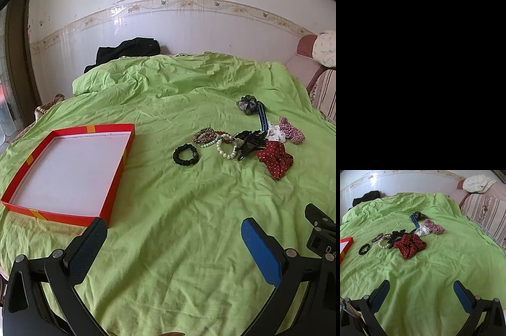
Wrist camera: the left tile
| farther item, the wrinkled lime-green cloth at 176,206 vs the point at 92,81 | the point at 92,81 |
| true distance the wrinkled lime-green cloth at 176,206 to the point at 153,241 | 6 cm |
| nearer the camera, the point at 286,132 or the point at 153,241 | the point at 153,241 |
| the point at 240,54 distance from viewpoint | 69 cm |
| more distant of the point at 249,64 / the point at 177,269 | the point at 249,64 |
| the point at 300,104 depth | 46 cm |
